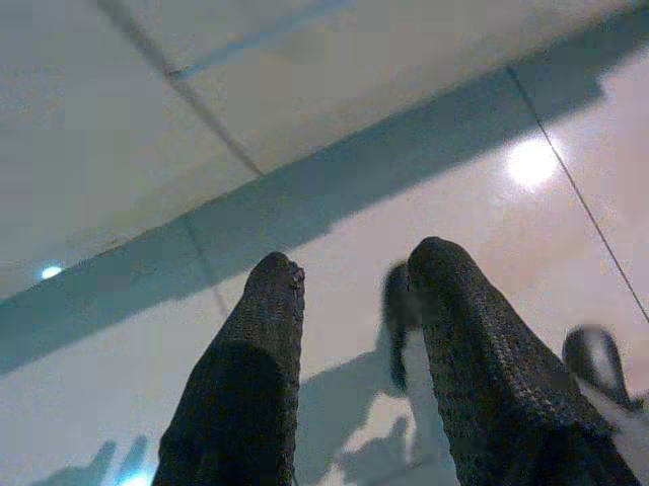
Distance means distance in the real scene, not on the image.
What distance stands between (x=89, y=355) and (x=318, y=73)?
581 mm

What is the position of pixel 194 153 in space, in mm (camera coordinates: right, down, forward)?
(-143, -95, 440)

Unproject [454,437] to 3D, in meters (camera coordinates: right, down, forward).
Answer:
(0.022, 0.034, 0.071)

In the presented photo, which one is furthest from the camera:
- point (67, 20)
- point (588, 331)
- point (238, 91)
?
point (588, 331)

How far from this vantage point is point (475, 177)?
627 millimetres

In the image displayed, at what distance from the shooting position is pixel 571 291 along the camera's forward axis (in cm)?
60.6

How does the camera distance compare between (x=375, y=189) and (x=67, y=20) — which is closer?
(x=67, y=20)

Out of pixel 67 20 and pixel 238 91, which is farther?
pixel 238 91

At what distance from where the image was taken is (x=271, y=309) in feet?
0.261

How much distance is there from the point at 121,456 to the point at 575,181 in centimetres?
82.3

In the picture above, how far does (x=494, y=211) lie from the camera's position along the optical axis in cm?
62.2

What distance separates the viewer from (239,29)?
0.288 m

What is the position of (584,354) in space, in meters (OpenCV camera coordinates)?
(0.359, 0.158, 0.576)

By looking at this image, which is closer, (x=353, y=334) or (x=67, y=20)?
(x=67, y=20)

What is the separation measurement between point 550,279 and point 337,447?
0.402 metres

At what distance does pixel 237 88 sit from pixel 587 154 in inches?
21.01

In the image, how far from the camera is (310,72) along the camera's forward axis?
1.284 ft

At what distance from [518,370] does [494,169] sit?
0.620 metres

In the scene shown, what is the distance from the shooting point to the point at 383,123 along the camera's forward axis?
2.097ft

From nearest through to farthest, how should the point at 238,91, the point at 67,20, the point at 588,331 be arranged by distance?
the point at 67,20 → the point at 238,91 → the point at 588,331

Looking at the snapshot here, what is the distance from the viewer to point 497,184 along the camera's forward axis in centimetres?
62.4

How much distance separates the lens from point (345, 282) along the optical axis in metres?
0.630

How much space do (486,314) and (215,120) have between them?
0.374m
